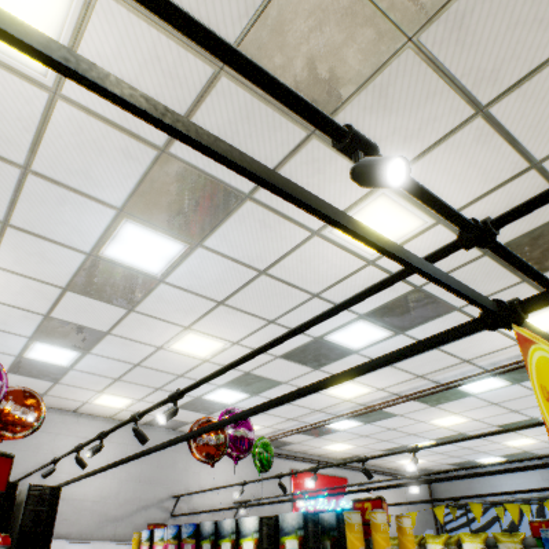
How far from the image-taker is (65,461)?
904 centimetres

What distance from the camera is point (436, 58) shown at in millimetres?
3276

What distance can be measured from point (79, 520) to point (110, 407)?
2449mm

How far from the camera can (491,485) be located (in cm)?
1562

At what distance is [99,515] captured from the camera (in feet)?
29.4

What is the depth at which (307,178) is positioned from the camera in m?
4.10

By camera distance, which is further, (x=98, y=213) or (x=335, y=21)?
(x=98, y=213)

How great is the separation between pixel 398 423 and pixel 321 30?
979cm

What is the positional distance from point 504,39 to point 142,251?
362 cm

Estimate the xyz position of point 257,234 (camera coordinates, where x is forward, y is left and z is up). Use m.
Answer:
(4.70, 0.20, 0.40)

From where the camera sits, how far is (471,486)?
16098 millimetres

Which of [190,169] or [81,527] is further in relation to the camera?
[81,527]

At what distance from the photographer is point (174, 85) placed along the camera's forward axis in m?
3.30

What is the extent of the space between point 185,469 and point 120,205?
28.6 ft

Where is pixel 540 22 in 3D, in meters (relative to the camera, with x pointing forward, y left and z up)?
(3.14, -1.66, 1.57)

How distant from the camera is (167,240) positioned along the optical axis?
185 inches

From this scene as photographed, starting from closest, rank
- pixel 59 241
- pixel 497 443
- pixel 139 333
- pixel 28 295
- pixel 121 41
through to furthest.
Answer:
pixel 121 41
pixel 59 241
pixel 28 295
pixel 139 333
pixel 497 443

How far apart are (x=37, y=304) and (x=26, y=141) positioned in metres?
2.83

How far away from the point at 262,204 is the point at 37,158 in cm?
202

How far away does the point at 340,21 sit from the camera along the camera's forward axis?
3.03 meters

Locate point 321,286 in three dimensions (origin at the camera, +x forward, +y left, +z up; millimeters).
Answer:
(5588, -559, -180)

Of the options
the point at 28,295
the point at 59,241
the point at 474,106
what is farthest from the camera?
the point at 28,295

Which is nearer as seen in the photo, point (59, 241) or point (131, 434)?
point (59, 241)
